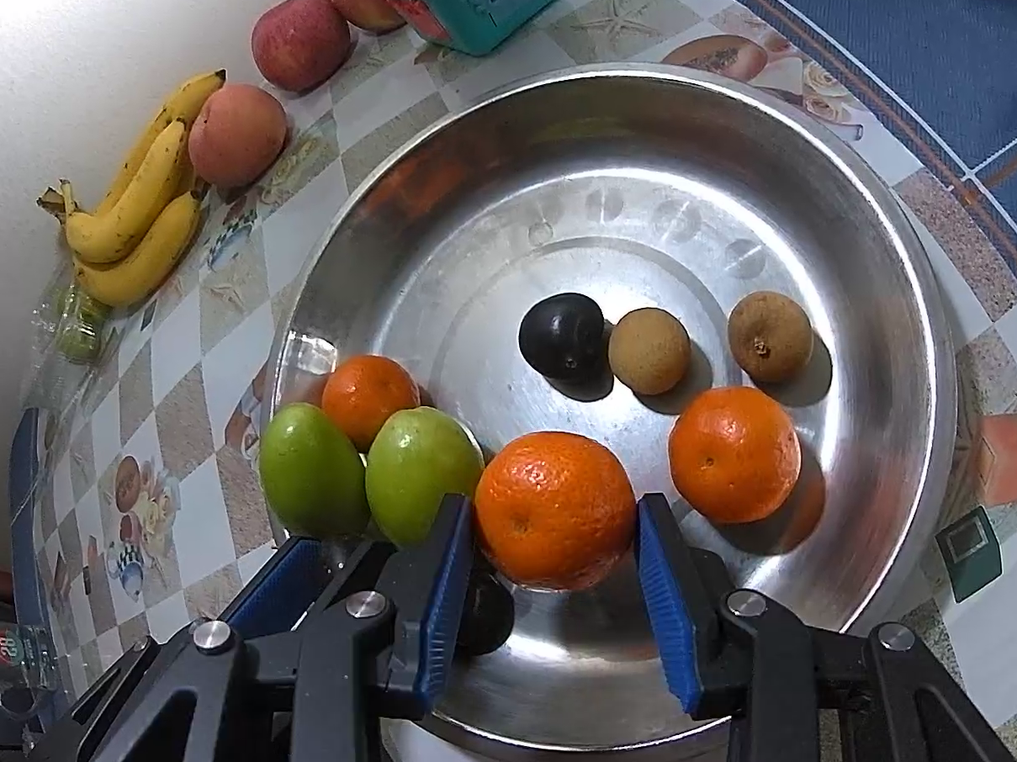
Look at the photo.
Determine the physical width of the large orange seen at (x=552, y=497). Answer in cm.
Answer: 4cm.
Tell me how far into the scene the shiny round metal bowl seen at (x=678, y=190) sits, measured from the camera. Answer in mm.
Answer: 178mm.
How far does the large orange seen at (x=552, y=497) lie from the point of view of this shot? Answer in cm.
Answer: 11cm.
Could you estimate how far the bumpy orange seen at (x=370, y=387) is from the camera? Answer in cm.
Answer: 17cm.
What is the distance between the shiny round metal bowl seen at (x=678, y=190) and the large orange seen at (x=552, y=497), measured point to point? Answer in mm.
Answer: 126mm.
